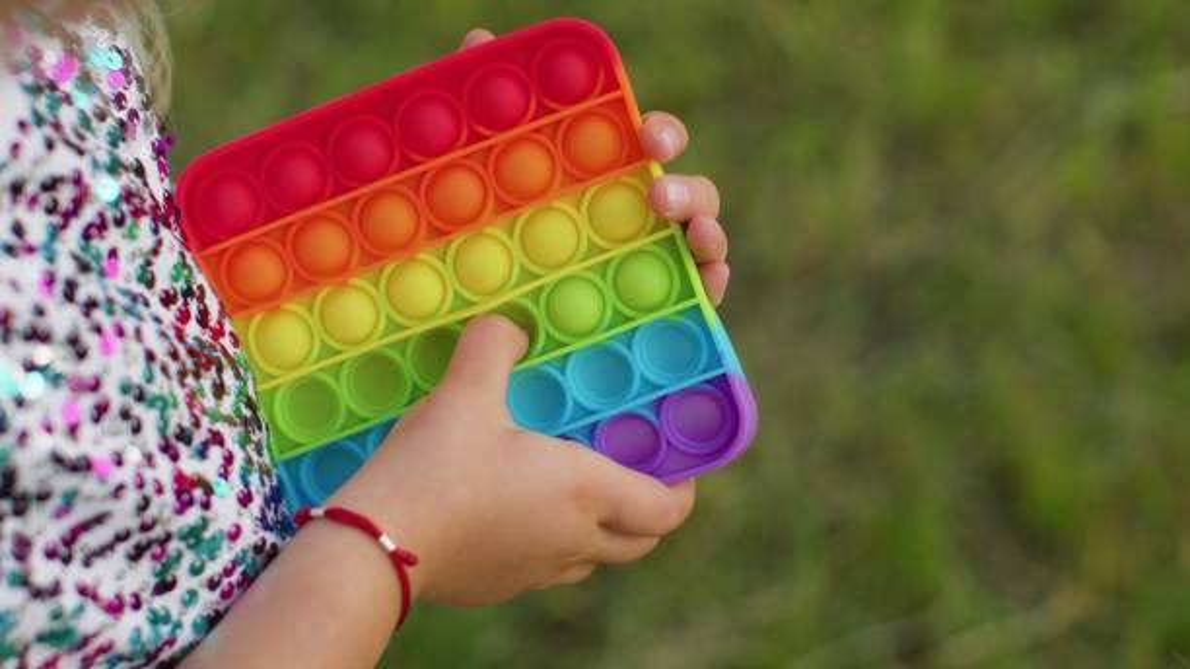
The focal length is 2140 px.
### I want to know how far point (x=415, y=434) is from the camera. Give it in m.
0.571

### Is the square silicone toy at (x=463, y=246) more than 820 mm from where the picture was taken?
No

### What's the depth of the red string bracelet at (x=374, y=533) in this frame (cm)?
55.4

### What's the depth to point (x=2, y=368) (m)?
0.510

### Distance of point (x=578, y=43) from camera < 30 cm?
No

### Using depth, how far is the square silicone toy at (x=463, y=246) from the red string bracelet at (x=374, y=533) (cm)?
9.7

